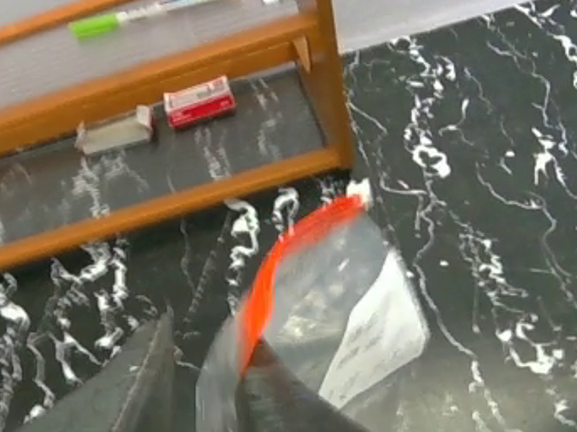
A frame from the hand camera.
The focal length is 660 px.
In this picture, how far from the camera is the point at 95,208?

Approximately 62.1 centimeters

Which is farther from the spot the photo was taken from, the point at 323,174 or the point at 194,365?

The point at 323,174

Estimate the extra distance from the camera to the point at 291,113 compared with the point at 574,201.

Approximately 12.5 centimeters

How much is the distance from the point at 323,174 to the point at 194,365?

Approximately 20.9 centimeters

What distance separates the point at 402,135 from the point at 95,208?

Approximately 29.3 centimeters

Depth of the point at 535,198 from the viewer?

Approximately 54.3 centimeters

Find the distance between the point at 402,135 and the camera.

Approximately 61.4 centimeters

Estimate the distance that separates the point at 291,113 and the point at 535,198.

Approximately 23.9 centimeters

